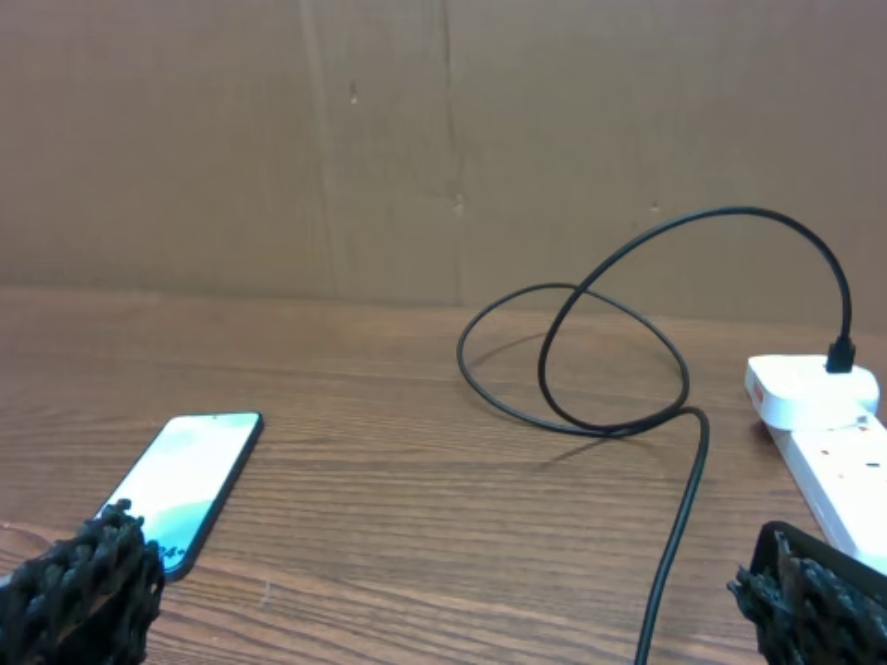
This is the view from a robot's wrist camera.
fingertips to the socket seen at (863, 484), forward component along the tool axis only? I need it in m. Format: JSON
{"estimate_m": 0.195}
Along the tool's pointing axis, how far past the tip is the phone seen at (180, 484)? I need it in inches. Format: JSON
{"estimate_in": 9.5}
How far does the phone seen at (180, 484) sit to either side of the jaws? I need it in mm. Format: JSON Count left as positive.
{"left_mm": 186}
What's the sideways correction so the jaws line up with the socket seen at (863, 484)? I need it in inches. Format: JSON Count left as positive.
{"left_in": -8.7}
